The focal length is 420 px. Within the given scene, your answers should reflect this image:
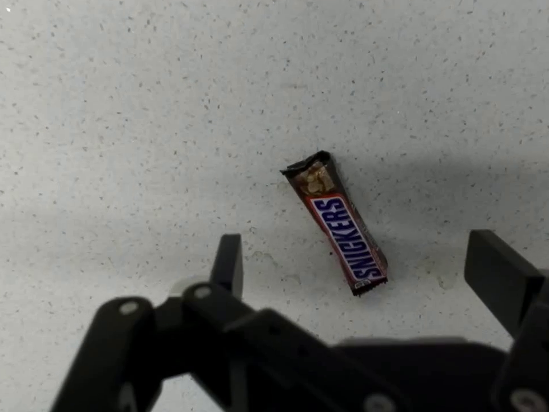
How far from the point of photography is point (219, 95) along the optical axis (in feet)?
0.95

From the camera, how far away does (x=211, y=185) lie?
1.024ft

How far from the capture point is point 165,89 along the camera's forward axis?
288 millimetres

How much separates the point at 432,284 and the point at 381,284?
4.9 centimetres

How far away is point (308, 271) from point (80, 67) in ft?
0.73

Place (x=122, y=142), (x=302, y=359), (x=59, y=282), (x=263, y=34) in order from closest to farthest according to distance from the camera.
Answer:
(x=302, y=359)
(x=263, y=34)
(x=122, y=142)
(x=59, y=282)

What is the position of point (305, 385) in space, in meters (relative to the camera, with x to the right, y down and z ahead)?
(0.006, 0.033, 0.076)

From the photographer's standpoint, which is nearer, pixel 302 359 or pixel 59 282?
pixel 302 359

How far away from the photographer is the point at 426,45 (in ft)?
0.90

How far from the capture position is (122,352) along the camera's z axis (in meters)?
0.09

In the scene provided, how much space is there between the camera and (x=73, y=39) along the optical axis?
27.8 centimetres

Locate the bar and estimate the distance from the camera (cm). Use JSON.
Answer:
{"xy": [341, 229], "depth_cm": 30.2}

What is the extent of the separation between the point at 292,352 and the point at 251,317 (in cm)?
1.5

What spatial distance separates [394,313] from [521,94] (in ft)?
0.62

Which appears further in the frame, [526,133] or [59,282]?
[59,282]

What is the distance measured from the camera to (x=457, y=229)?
1.052 ft

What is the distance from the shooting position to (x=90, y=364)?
0.295ft

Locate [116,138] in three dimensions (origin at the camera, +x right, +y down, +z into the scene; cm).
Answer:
(-11.3, -4.8, 30.1)
